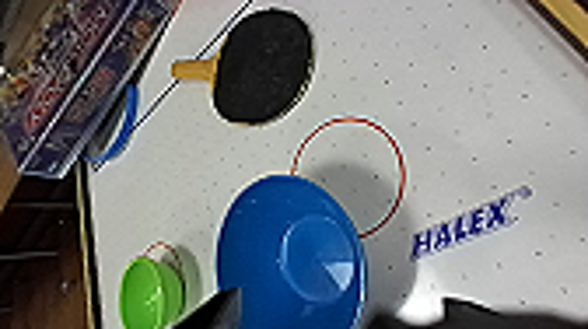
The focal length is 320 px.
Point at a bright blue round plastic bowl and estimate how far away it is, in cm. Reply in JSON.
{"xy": [292, 257], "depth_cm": 33.6}
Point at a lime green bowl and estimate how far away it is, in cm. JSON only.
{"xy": [152, 292], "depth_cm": 46.7}
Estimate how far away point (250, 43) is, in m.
0.402
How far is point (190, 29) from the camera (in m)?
0.512
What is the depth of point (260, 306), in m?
0.312
